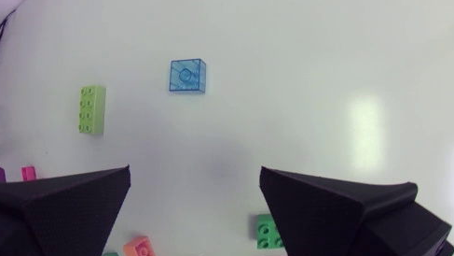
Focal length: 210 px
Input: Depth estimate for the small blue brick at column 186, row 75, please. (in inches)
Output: Around 7.9 in
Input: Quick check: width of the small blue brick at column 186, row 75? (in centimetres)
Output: Around 3.5 cm
